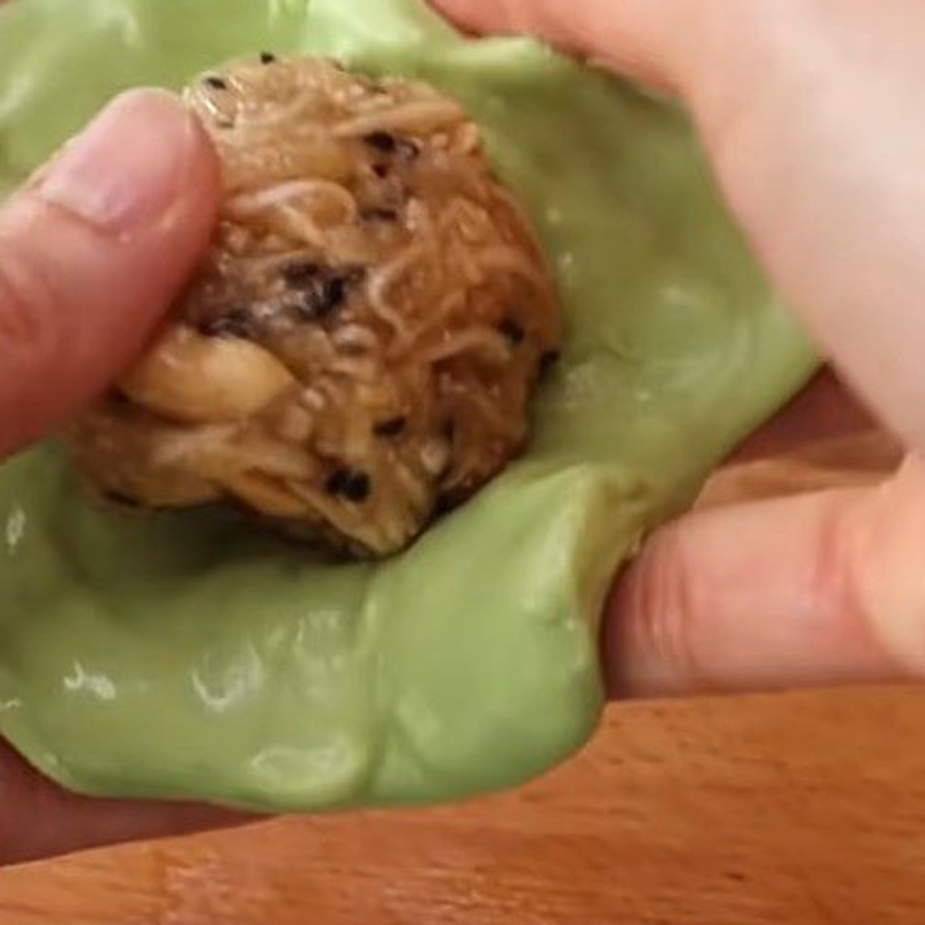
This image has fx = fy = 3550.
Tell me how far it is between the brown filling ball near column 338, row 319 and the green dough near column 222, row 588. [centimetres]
Looks like 3.1 centimetres.
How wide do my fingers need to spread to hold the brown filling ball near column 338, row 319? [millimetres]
Best guess: 46 millimetres.
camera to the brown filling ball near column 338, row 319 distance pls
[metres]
About 0.349 metres from the camera.
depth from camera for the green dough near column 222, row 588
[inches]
Estimated at 14.2 inches.
